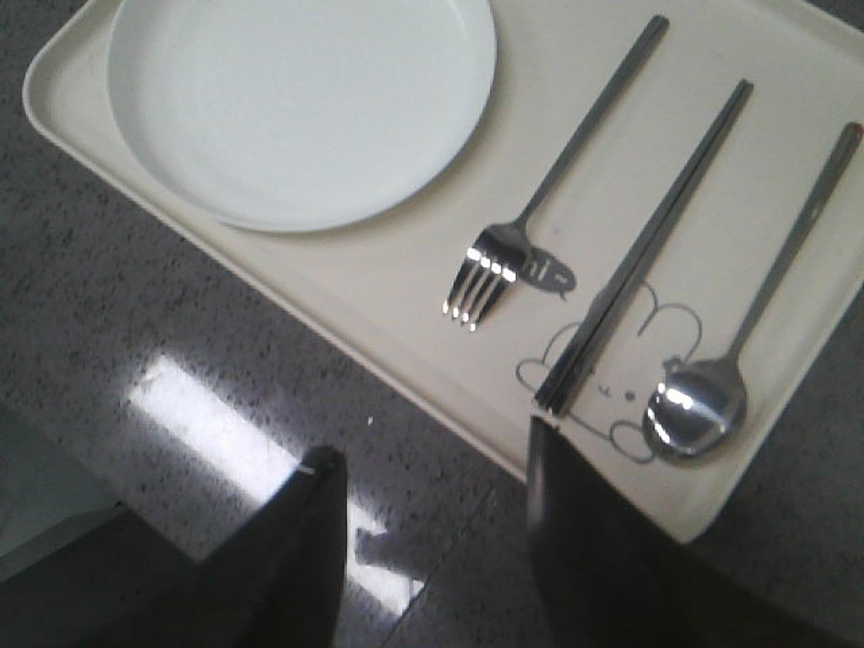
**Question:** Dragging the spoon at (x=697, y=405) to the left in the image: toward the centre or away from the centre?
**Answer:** toward the centre

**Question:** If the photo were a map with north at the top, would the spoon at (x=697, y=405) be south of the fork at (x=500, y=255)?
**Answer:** yes

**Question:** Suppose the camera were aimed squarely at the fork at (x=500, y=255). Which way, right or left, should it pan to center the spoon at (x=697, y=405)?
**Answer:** right

